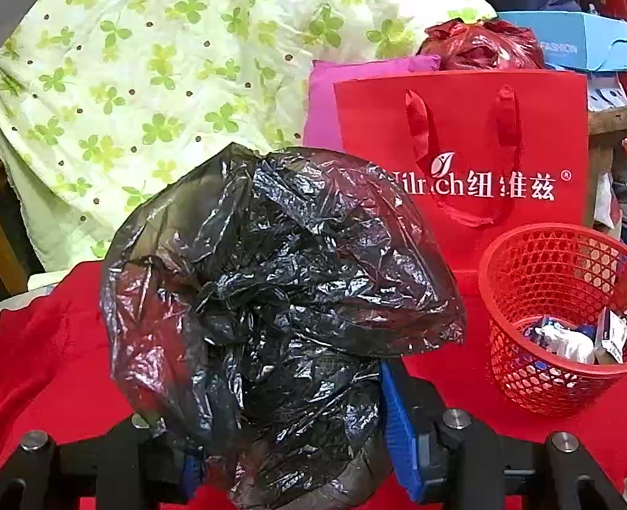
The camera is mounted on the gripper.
How far back from the lens is the crumpled black bag @ [270, 307]?
A) 9.2 centimeters
B) 39.1 centimeters
C) 19.0 centimeters
D) 80.4 centimeters

A)

The red gift bag @ [464, 169] — depth?
A) 77.3 centimeters
B) 48.0 centimeters

B)

How far does the red cloth @ [60, 382] lie from the point of view of this shot?
A) 27.1 centimeters
B) 57.8 centimeters
C) 123.2 centimeters
D) 262.6 centimeters

B)

Which is farther from the spot the photo was taken from, the point at [458, 434] or the green clover-print quilt @ [185, 27]?
A) the point at [458, 434]
B) the green clover-print quilt @ [185, 27]

B)

